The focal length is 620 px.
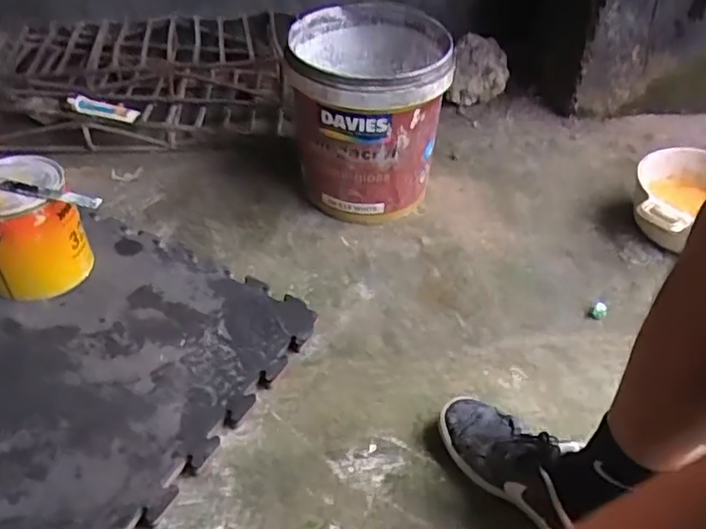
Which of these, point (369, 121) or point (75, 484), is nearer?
point (75, 484)

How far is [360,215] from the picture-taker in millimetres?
1204

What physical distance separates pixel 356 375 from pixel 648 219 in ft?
1.984

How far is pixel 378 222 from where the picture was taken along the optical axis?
1.205 meters

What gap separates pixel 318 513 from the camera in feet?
2.529

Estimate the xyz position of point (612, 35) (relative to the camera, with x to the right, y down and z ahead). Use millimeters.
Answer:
(628, -554, 1472)

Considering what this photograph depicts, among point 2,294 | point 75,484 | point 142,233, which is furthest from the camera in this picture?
point 142,233

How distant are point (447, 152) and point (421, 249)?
0.364 metres

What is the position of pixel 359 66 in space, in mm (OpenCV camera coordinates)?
(14, -401, 1251)

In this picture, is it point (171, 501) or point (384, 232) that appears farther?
point (384, 232)

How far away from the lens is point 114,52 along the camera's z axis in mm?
1540

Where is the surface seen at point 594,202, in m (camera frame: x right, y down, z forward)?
(0.511, -0.131, 1.293)

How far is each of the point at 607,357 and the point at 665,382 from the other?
448mm

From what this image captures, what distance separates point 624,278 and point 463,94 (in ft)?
2.000

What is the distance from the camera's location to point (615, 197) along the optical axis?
1.319m

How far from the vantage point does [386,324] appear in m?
0.988

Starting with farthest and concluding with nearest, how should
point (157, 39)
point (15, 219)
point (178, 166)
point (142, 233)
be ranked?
point (157, 39)
point (178, 166)
point (142, 233)
point (15, 219)

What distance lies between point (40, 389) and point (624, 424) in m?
0.750

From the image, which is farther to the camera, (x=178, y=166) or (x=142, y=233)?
(x=178, y=166)

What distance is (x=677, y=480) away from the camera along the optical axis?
331mm

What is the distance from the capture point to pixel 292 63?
102.9 centimetres

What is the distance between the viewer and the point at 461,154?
1381 mm

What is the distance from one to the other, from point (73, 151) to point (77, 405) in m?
0.794
